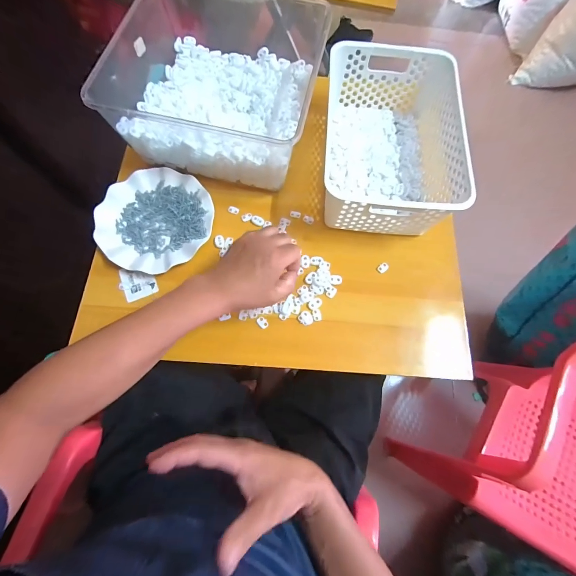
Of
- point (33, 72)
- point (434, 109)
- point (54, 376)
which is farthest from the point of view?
point (33, 72)

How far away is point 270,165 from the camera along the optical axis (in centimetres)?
44.2

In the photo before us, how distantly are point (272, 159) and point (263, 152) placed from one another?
0.061 feet

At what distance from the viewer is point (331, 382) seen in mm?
469

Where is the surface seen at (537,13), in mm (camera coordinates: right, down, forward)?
(1063, -1168, 1256)

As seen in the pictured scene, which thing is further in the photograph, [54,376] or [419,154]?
[419,154]

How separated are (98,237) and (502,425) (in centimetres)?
81.8

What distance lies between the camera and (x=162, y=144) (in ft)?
1.502

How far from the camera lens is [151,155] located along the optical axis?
491mm

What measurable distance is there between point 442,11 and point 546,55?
0.632 m

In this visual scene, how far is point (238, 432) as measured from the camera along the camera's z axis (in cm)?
44.6

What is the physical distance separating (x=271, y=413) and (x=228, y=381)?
0.278 feet

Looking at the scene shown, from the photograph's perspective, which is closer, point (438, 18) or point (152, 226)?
point (152, 226)

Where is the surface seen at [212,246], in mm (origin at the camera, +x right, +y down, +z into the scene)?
(-125, -68, 486)

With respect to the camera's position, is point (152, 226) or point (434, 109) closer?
point (152, 226)

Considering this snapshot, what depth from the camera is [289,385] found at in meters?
0.473

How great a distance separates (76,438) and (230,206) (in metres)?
0.409

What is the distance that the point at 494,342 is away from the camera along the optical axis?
827 mm

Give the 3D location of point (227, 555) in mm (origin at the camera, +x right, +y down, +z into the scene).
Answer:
(-49, 216, 237)

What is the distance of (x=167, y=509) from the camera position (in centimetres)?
29.2

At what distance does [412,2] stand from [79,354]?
2.206 metres

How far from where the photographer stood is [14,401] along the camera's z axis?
0.869ft

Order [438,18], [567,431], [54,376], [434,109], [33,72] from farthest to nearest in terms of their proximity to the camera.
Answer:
[438,18] → [33,72] → [567,431] → [434,109] → [54,376]
